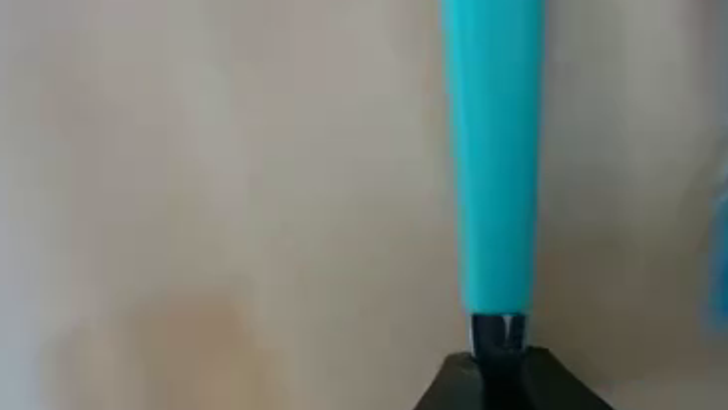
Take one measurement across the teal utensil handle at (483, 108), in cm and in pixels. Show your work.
Physical size ≈ 1.3 cm
Edges: (450, 108), (538, 108)
Size in the image = 538 − 450 = 88 px
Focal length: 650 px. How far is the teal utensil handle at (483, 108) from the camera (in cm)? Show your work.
Distance = focal length × physical size ÷ size in the image = 650 × 1.3 ÷ 88 = 9.6 cm
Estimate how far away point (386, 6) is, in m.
0.112
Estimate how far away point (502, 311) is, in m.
0.099
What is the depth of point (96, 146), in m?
0.119
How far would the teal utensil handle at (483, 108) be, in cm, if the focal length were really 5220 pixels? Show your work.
Distance = focal length × physical size ÷ size in the image = 5220 × 1.3 ÷ 88 = 77.1 cm
